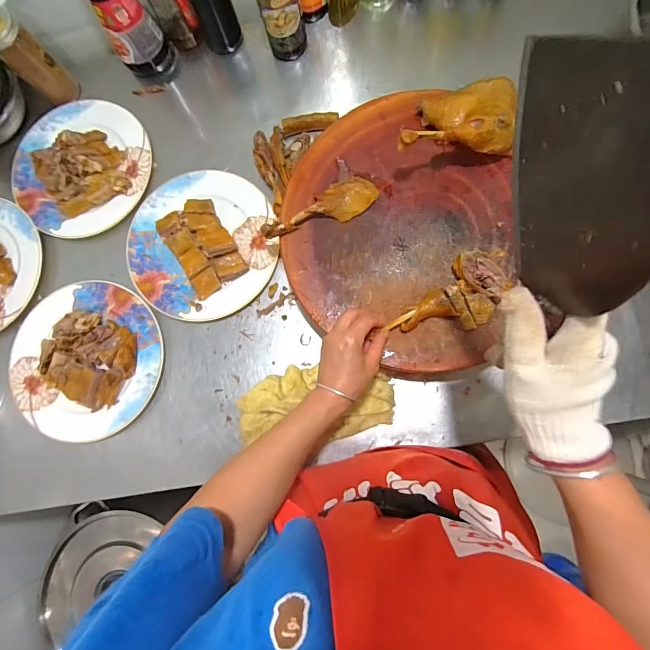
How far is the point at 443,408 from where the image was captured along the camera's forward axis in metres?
0.576

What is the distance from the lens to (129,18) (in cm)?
61.5

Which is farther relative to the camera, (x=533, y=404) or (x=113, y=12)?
(x=113, y=12)

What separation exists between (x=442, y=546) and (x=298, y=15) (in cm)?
73.8

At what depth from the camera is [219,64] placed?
746 millimetres

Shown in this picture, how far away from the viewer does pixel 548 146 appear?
20.2cm

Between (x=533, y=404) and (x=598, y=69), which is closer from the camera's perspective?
(x=598, y=69)

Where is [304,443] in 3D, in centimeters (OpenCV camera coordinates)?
(-2.2, 12.8, 41.7)

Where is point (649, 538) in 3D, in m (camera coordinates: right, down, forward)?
(0.226, 0.149, 0.267)

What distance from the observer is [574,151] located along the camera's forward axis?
19.1 centimetres

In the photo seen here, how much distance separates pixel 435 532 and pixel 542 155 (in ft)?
0.792

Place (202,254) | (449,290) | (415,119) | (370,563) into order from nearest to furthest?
(370,563) < (449,290) < (415,119) < (202,254)

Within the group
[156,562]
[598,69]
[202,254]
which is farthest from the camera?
[202,254]

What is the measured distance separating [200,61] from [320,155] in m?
0.388

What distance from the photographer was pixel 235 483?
37.0 centimetres

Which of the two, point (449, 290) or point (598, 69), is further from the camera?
point (449, 290)

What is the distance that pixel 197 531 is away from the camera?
281 mm

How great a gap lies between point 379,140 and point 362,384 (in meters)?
0.357

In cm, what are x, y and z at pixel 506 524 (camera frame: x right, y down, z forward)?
(20.0, 22.0, 42.3)

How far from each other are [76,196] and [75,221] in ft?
0.139

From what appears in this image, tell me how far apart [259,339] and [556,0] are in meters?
0.749

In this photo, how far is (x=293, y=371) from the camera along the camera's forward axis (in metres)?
0.576

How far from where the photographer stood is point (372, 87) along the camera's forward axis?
814 mm
